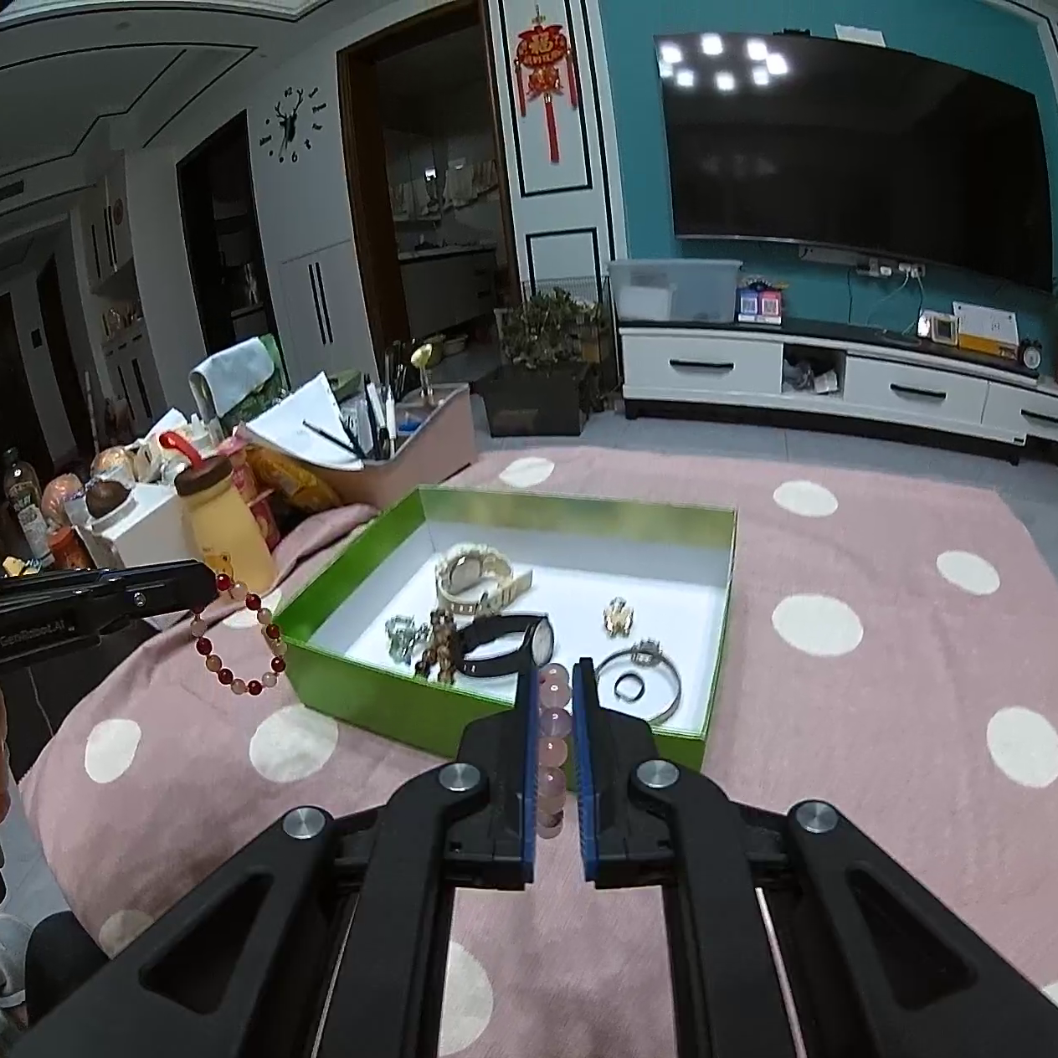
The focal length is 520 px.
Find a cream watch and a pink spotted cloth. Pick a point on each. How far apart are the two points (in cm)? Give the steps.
Cream watch: pixel (475, 564), depth ≈ 41.7 cm
Pink spotted cloth: pixel (958, 719), depth ≈ 24.9 cm
Difference across the image ≈ 34.7 cm
Depth difference = 41.7 − 24.9 = 16.8 cm
Total distance = √(difference across the image² + depth difference²) = √(34.7² + 16.8²) = 38.6 cm
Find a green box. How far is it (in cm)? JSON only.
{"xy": [670, 557], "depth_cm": 39.6}
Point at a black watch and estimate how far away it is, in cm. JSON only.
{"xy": [540, 640], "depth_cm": 33.7}
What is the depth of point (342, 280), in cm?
237.8
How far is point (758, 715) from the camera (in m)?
0.290
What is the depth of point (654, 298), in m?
1.700
